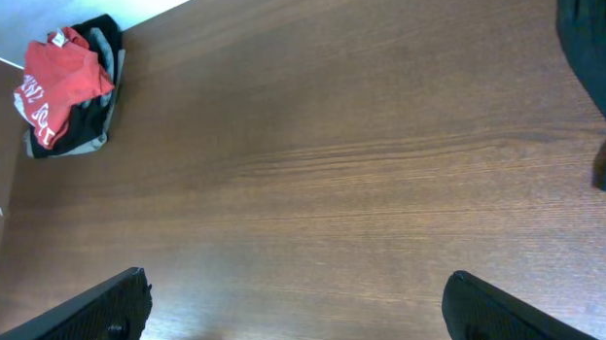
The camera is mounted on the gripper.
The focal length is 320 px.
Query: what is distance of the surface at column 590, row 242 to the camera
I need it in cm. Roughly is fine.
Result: Somewhere near 33 cm.
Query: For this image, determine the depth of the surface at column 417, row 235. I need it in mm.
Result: I'd say 398 mm.
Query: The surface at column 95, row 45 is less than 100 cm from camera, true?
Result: yes
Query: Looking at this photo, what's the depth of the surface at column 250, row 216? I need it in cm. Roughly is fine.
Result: Maybe 50 cm.
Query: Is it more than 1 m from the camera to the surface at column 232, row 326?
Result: no
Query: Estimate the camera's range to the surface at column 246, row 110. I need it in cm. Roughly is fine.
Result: Somewhere near 56 cm.
